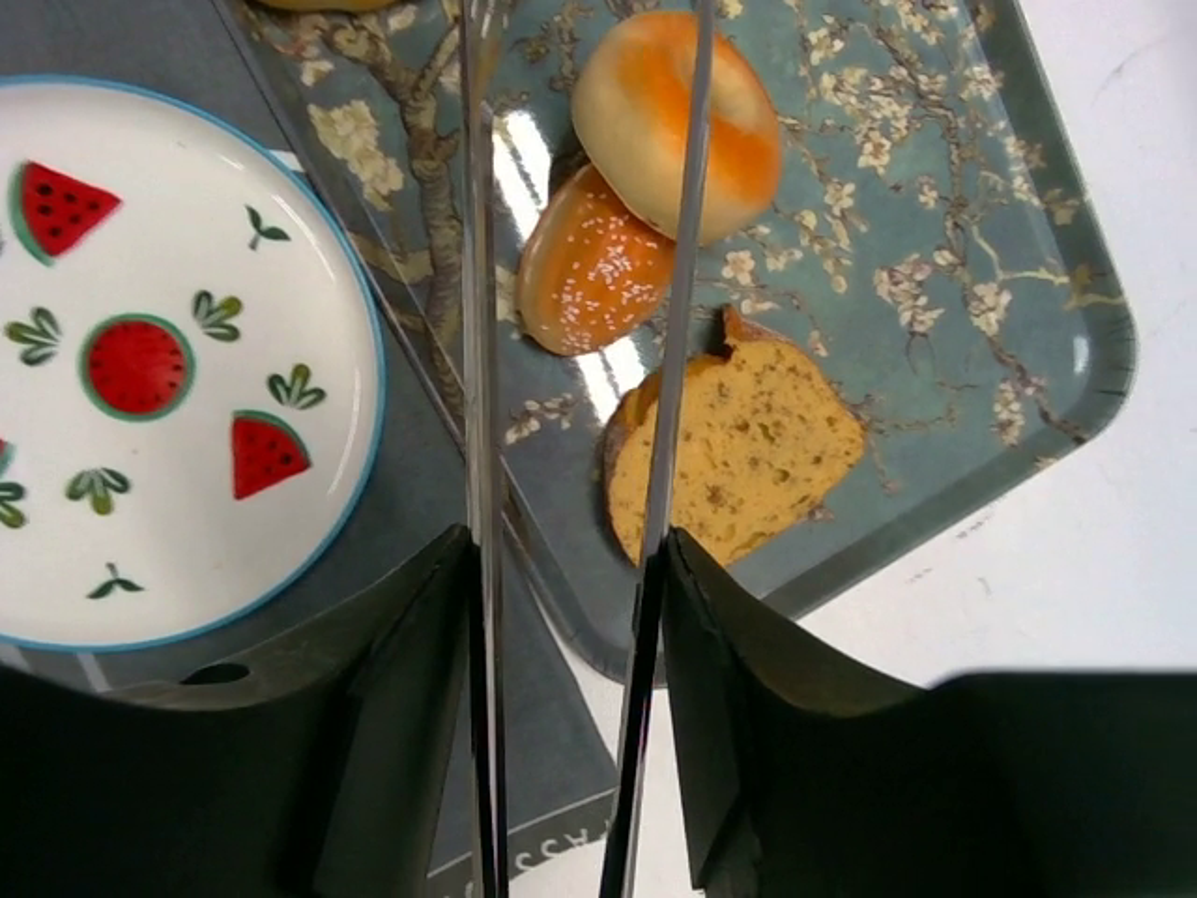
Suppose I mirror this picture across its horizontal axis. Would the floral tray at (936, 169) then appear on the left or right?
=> Right
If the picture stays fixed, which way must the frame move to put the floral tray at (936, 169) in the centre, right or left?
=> Right
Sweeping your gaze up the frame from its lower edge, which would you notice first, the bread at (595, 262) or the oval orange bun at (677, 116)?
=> The bread
